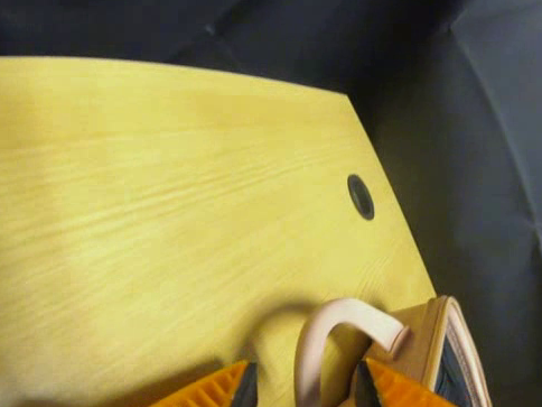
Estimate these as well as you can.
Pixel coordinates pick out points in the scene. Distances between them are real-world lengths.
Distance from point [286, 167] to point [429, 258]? Roughly 13 inches.
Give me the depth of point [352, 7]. Point [352, 7] sits about 16 inches away.
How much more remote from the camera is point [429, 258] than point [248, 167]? It's 10 inches farther away.
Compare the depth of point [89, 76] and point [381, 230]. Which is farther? Point [381, 230], it's more distant.
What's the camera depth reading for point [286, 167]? Roughly 10 inches.
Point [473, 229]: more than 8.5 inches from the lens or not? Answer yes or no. yes
